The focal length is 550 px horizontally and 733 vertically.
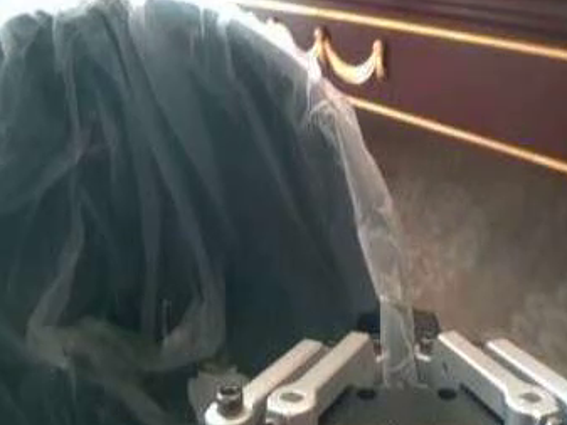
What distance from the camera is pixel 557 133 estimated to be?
20.04 inches

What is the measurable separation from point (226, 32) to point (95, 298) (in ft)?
0.327

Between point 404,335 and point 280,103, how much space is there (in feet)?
0.276

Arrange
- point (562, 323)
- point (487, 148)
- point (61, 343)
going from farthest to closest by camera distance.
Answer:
point (562, 323) > point (487, 148) > point (61, 343)

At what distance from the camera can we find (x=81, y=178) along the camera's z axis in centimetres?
23.5

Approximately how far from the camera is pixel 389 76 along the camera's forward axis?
67.0cm

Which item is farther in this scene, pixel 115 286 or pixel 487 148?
pixel 487 148

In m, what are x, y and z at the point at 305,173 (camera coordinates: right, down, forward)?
(0.010, -0.012, 0.224)

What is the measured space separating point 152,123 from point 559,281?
825mm

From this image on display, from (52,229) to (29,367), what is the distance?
1.61 inches

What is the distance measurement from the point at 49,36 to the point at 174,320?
10.0cm

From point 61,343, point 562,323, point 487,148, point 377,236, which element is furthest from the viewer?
point 562,323

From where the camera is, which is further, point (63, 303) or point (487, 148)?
point (487, 148)

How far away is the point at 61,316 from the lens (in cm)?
24.2

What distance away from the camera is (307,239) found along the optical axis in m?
0.231

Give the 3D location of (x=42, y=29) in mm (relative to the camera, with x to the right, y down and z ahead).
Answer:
(-91, -54, 223)

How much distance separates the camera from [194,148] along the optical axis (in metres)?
0.232

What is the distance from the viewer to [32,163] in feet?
0.754

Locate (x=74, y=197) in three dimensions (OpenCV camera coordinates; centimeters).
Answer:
(-8.2, -0.5, 23.6)

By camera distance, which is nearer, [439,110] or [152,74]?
[152,74]

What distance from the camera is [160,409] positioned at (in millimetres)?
246

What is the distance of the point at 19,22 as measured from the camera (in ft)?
0.729
